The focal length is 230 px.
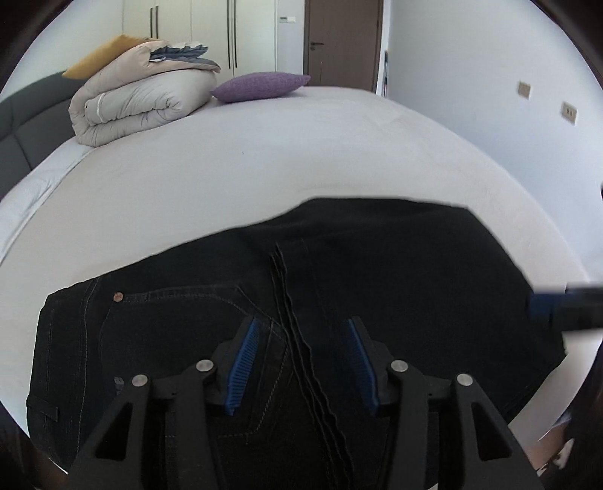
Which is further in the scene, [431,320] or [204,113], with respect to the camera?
[204,113]

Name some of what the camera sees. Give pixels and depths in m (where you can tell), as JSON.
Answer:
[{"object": "folded beige duvet", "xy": [138, 106], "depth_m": 0.524}, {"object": "white bed", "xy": [264, 169], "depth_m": 0.306}, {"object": "purple cushion", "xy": [260, 86], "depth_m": 0.695}, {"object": "grey headboard", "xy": [19, 125]}]

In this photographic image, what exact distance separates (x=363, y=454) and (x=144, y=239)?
279 mm

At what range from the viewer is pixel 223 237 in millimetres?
197

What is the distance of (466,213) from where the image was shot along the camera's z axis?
0.723 ft

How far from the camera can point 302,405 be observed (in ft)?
0.362

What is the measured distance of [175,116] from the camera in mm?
595

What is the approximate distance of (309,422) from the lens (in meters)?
0.104

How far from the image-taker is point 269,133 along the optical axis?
0.419 meters

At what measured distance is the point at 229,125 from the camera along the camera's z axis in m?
0.480

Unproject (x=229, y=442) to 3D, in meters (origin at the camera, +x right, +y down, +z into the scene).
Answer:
(-0.040, 0.099, 0.093)

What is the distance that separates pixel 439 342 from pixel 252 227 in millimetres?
177

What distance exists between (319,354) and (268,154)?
12.41 inches

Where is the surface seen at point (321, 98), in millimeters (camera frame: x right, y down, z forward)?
(73, -618, 730)

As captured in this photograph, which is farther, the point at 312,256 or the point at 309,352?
the point at 312,256

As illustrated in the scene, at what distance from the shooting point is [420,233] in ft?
0.639

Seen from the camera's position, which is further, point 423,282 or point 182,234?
point 182,234

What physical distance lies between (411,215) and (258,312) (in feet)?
0.562
